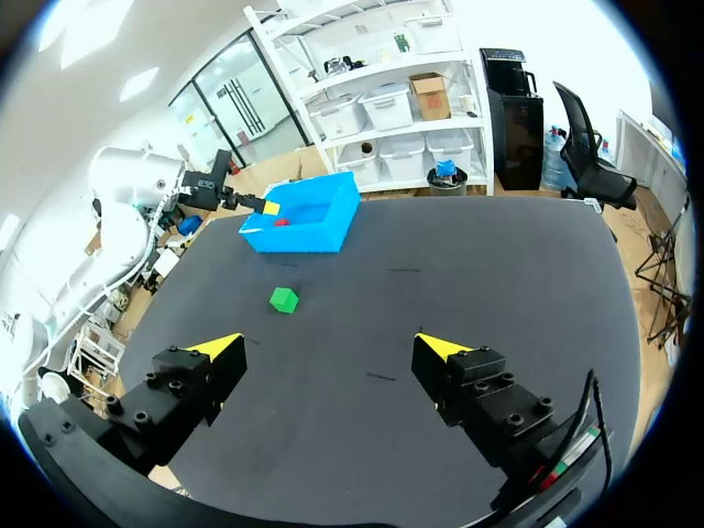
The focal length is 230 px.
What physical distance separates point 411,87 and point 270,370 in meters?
1.447

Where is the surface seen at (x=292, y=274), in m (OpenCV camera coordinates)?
(-0.088, 0.032, 0.426)

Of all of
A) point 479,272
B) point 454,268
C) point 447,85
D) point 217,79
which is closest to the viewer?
point 479,272

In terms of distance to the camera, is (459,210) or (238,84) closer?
(459,210)

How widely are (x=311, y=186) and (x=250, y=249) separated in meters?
0.212

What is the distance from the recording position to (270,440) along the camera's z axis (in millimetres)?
225

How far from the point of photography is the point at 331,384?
0.260 metres

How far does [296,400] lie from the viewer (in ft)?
0.847

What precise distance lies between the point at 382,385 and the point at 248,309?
282 mm

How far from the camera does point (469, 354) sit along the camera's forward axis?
7.3 centimetres

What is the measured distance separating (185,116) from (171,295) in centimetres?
472.4

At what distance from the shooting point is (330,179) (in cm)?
48.5

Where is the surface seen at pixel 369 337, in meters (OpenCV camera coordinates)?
(0.038, 0.104, 0.288)

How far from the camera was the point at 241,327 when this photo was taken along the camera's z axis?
382 mm

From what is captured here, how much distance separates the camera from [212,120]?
3295mm

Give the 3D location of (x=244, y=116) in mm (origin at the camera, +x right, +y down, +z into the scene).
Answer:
(-1612, -2409, 3202)

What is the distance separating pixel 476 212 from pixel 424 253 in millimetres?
132

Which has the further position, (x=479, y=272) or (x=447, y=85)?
(x=447, y=85)

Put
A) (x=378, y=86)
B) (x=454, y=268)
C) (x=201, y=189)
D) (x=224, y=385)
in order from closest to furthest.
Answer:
(x=224, y=385) → (x=454, y=268) → (x=201, y=189) → (x=378, y=86)

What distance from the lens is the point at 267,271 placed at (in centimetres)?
45.9

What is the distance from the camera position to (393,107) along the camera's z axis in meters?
1.077

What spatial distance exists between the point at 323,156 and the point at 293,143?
7.559 ft

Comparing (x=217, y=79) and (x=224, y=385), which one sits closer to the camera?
(x=224, y=385)
